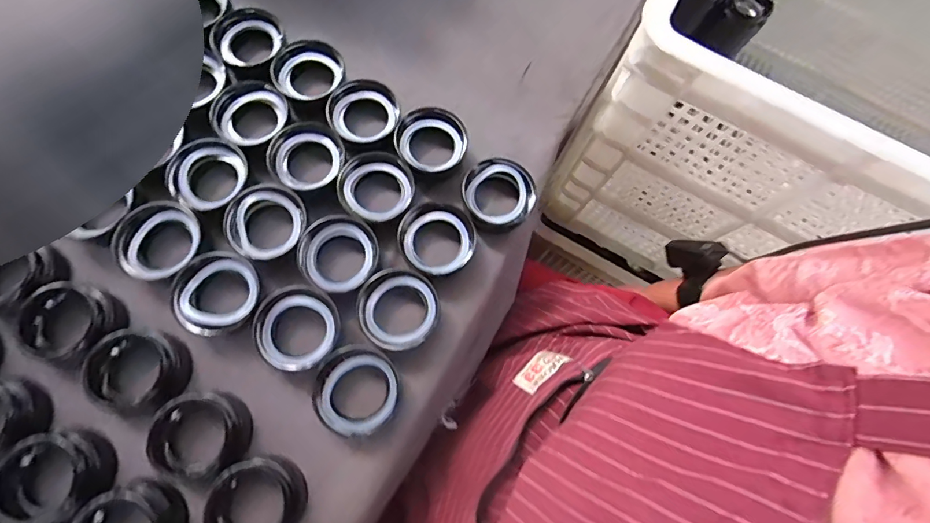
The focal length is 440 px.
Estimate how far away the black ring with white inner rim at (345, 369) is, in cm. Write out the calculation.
Edges: (356, 345), (356, 437)
True span ≈ 7.5 cm
Apparent span = 437 − 345 = 92 px
Depth = focal length × true span / apparent span = 440 × 7.5 / 92 = 35.9 cm
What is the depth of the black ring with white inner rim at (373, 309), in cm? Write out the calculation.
Edges: (398, 269), (398, 351)
True span ≈ 7.1 cm
Apparent span = 351 − 269 = 82 px
Depth = focal length × true span / apparent span = 440 × 7.1 / 82 = 38.1 cm
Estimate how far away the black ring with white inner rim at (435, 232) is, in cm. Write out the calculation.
Edges: (397, 239), (475, 239)
True span ≈ 7.1 cm
Apparent span = 475 − 397 = 78 px
Depth = focal length × true span / apparent span = 440 × 7.1 / 78 = 40.1 cm
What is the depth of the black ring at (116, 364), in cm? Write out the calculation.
Edges: (81, 371), (192, 371)
True span ≈ 8.7 cm
Apparent span = 192 − 81 = 111 px
Depth = focal length × true span / apparent span = 440 × 8.7 / 111 = 34.5 cm
